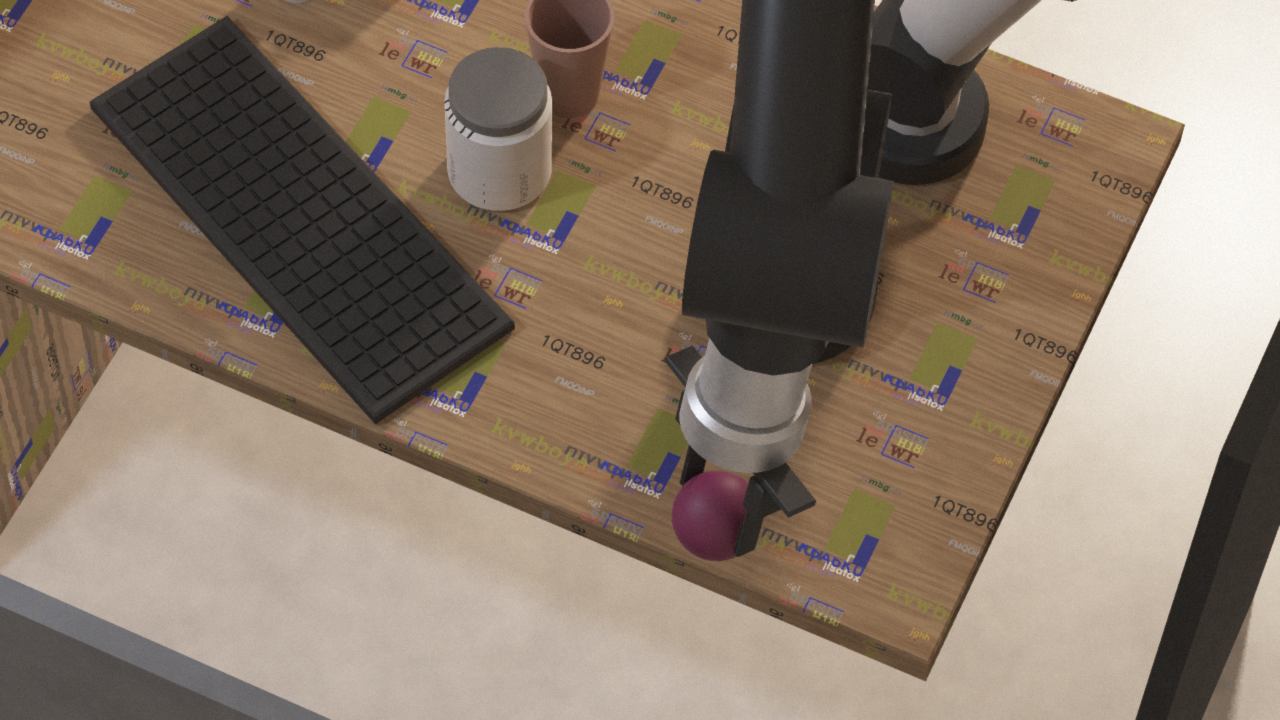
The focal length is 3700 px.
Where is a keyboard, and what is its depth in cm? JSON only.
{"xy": [302, 218], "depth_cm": 276.7}
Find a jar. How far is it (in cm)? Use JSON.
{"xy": [498, 129], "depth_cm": 270.0}
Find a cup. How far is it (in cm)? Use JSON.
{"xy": [570, 50], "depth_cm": 274.9}
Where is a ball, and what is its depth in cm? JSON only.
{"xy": [710, 514], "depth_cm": 228.2}
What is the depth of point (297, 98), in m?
2.826
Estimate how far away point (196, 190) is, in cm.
277.8
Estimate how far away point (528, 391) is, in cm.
271.4
